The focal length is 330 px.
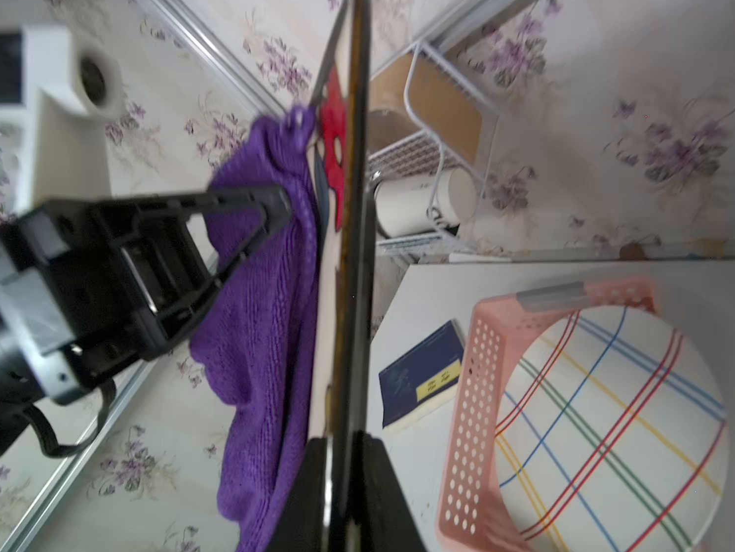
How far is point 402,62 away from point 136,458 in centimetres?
73.0

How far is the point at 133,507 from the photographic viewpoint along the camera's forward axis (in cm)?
56.9

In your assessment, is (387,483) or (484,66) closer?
(387,483)

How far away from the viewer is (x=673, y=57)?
0.345 m

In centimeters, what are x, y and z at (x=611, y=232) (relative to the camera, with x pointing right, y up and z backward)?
(35.9, 6.2, -52.7)

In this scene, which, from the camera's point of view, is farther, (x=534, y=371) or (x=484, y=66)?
(x=534, y=371)

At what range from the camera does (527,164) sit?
1.692 feet

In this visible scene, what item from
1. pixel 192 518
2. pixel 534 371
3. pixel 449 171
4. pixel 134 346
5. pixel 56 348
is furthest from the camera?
pixel 192 518

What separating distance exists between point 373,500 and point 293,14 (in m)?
0.596

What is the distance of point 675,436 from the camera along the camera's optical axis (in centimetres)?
29.6

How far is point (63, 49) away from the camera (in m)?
0.122

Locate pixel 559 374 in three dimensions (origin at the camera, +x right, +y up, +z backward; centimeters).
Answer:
(23.0, -11.1, -42.9)

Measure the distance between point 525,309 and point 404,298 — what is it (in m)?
0.338

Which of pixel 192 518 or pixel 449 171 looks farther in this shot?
pixel 192 518

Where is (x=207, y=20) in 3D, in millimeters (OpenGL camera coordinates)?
(-289, 428, -559)

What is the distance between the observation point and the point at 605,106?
0.405m

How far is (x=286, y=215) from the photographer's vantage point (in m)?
0.139

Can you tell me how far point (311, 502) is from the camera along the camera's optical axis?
0.227 feet

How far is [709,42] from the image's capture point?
0.326m

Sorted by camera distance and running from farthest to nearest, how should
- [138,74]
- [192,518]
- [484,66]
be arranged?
[192,518] > [138,74] > [484,66]

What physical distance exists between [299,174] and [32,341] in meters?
0.113

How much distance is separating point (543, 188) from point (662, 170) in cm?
13.4

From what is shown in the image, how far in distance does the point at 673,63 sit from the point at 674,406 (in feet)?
0.992
